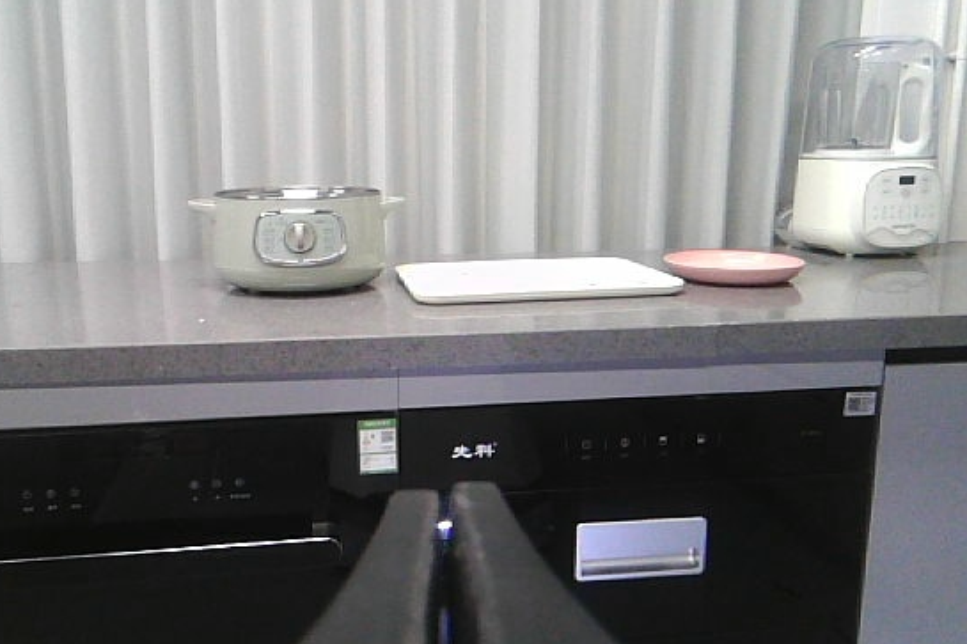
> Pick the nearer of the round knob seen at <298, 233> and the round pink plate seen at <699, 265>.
the round knob
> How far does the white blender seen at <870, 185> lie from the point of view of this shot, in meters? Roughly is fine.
1.44 m
